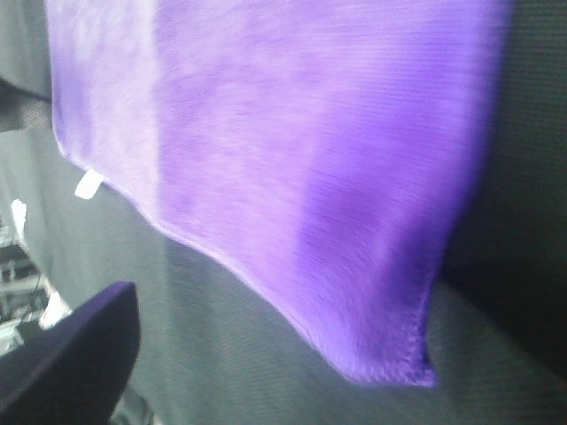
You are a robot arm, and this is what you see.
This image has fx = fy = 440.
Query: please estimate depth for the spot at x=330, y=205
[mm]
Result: 121
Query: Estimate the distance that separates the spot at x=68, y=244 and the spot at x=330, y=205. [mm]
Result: 289
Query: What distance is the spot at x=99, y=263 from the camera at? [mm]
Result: 294
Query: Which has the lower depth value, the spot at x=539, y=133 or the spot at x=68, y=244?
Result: spot at x=539, y=133
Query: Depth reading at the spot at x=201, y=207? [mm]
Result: 172
